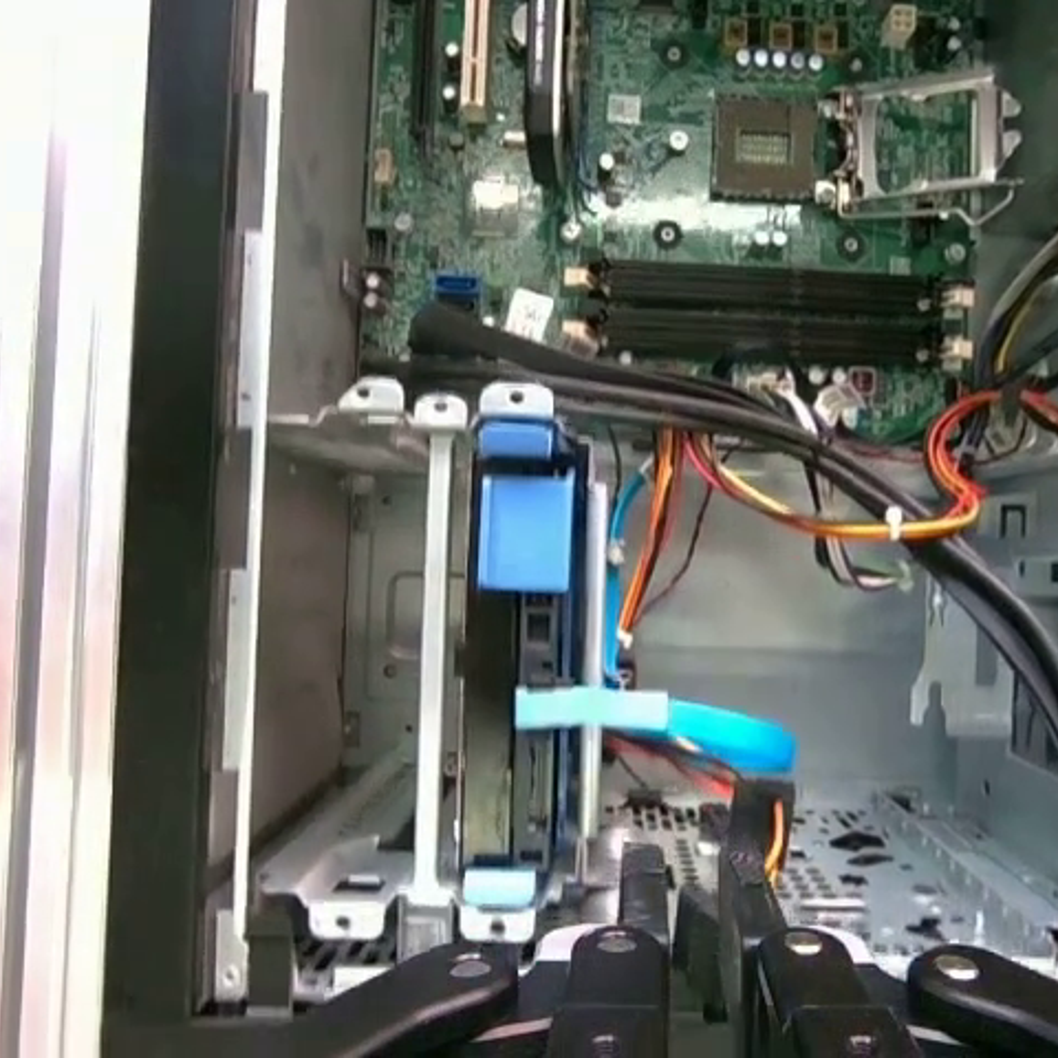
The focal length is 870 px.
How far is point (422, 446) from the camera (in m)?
0.25
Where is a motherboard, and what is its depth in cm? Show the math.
Position in the image: (693, 186)
Edge pixels: (368, 167), (974, 225)
Span in the image = sqrt((974 - 368)^2 + (225 - 167)^2) = 609 px
True span: about 24.6 cm
Distance from the camera = focal length * true span / span in the image = 870 * 24.6 / 609 = 35.1 cm
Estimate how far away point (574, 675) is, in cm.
21.7
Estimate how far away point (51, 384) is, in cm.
35.7
